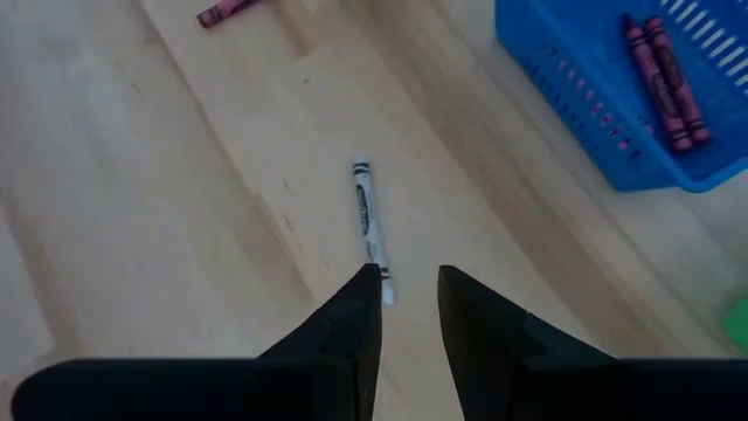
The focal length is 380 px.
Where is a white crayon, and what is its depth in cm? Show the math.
Position in the image: (362, 168)
Opposite edges: (357, 157), (387, 306)
Size in pixels = √((387 - 357)² + (306 - 157)²) = 152 px
Actual size ≈ 8.7 cm
Distance from the camera = focal length × actual size / size in pixels = 380 × 8.7 / 152 = 21.7 cm
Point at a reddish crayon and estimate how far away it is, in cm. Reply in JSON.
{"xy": [660, 42], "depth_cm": 21.9}
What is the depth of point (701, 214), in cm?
20.5
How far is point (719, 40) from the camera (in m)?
0.21
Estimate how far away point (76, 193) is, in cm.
23.7
